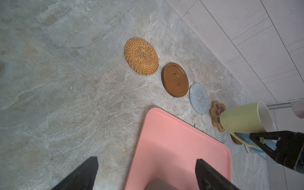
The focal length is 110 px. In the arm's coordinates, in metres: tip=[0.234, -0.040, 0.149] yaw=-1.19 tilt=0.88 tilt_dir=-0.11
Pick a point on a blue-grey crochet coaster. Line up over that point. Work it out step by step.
Blue-grey crochet coaster: at (198, 98)
Going straight down, the gripper lands at: (110, 147)
Gap right in the image ≈ 0.298 m
Gap up in the image ≈ 0.138 m
Image right, in the arm's axes = (cos(yaw), sin(yaw)) = (cos(-1.19), sin(-1.19)) = (0.372, -0.928)
Image up, in the arm's axes = (-sin(yaw), cos(yaw)) = (0.928, 0.372)
Move = gap right × image right + gap up × image up = 0.298 × (0.372, -0.928) + 0.138 × (0.928, 0.372) = (0.239, -0.225) m
Goal = tip + move = (0.234, -0.040) + (0.239, -0.225) = (0.473, -0.265) m
Distance to move = √(0.239² + (-0.225)²) = 0.328 m
Lined up before the move (within 0.02 m)? 0.328 ≥ 0.02, so no
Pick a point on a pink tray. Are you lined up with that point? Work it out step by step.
Pink tray: at (164, 140)
Going straight down, the gripper lands at: (110, 147)
Gap right in the image ≈ 0.138 m
Gap up in the image ≈ 0.007 m
Image right, in the arm's axes = (cos(yaw), sin(yaw)) = (cos(-1.19), sin(-1.19)) = (0.372, -0.928)
Image up, in the arm's axes = (-sin(yaw), cos(yaw)) = (0.928, 0.372)
Move = gap right × image right + gap up × image up = 0.138 × (0.372, -0.928) + 0.007 × (0.928, 0.372) = (0.058, -0.125) m
Goal = tip + move = (0.234, -0.040) + (0.058, -0.125) = (0.292, -0.165) m
Distance to move = √(0.058² + (-0.125)²) = 0.138 m
Lined up (within 0.02 m)? 0.138 ≥ 0.02, so no
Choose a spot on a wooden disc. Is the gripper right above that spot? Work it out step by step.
Wooden disc: at (175, 80)
Going straight down, the gripper lands at: (110, 147)
Gap right in the image ≈ 0.184 m
Gap up in the image ≈ 0.176 m
Image right, in the arm's axes = (cos(yaw), sin(yaw)) = (cos(-1.19), sin(-1.19)) = (0.372, -0.928)
Image up, in the arm's axes = (-sin(yaw), cos(yaw)) = (0.928, 0.372)
Move = gap right × image right + gap up × image up = 0.184 × (0.372, -0.928) + 0.176 × (0.928, 0.372) = (0.232, -0.105) m
Goal = tip + move = (0.234, -0.040) + (0.232, -0.105) = (0.466, -0.145) m
Distance to move = √(0.232² + (-0.105)²) = 0.255 m
Lined up (within 0.02 m)? 0.255 ≥ 0.02, so no
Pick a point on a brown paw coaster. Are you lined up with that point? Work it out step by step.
Brown paw coaster: at (217, 112)
Going straight down, the gripper lands at: (110, 147)
Gap right in the image ≈ 0.406 m
Gap up in the image ≈ 0.099 m
Image right, in the arm's axes = (cos(yaw), sin(yaw)) = (cos(-1.19), sin(-1.19)) = (0.372, -0.928)
Image up, in the arm's axes = (-sin(yaw), cos(yaw)) = (0.928, 0.372)
Move = gap right × image right + gap up × image up = 0.406 × (0.372, -0.928) + 0.099 × (0.928, 0.372) = (0.243, -0.340) m
Goal = tip + move = (0.234, -0.040) + (0.243, -0.340) = (0.477, -0.380) m
Distance to move = √(0.243² + (-0.340)²) = 0.418 m
Lined up (within 0.02 m)? 0.418 ≥ 0.02, so no
